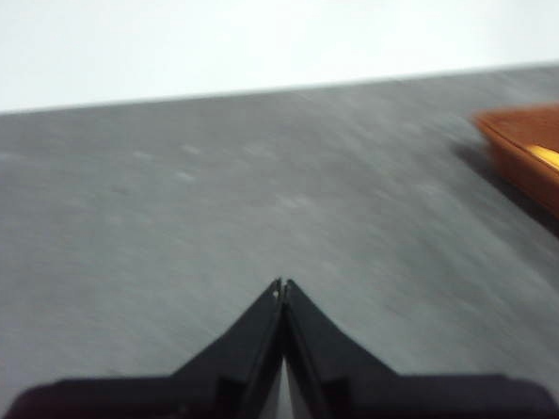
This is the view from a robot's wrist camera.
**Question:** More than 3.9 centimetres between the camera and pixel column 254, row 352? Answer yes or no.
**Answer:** yes

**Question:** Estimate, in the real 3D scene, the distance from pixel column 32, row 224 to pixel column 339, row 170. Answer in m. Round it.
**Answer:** 0.35 metres

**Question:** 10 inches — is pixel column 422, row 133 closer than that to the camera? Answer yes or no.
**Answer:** no

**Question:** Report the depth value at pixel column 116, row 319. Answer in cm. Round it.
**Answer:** 34 centimetres

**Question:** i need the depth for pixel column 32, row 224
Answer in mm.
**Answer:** 443 millimetres

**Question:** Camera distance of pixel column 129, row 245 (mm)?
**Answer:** 418 millimetres

